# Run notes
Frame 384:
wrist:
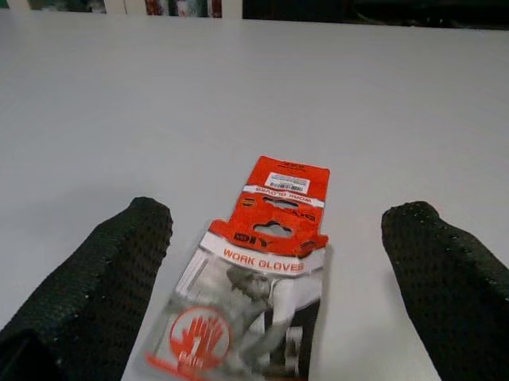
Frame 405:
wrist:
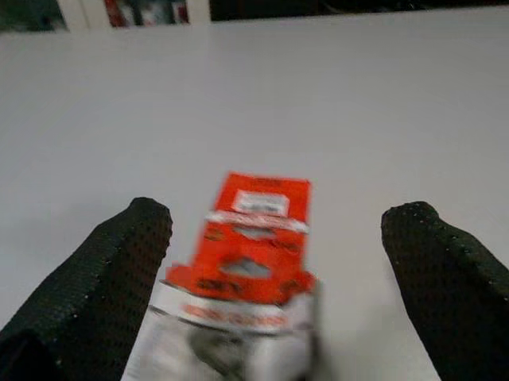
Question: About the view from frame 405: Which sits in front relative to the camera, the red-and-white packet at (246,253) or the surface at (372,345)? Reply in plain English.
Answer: Looks like the surface at (372,345).

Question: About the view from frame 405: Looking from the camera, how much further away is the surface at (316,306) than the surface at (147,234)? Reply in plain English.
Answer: Something like 4.2 cm.

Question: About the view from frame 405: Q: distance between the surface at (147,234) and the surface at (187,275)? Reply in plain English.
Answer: Looks like 5.7 cm.

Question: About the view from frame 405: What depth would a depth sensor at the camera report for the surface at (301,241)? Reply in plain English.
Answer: 14.8 cm or so.

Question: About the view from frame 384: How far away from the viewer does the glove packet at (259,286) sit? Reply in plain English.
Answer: The depth is 14.1 cm.

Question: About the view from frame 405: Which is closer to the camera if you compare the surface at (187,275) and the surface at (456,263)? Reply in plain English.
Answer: The surface at (456,263) is nearer the lens.

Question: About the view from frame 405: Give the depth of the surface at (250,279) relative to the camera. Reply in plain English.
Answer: Looks like 13.0 cm.

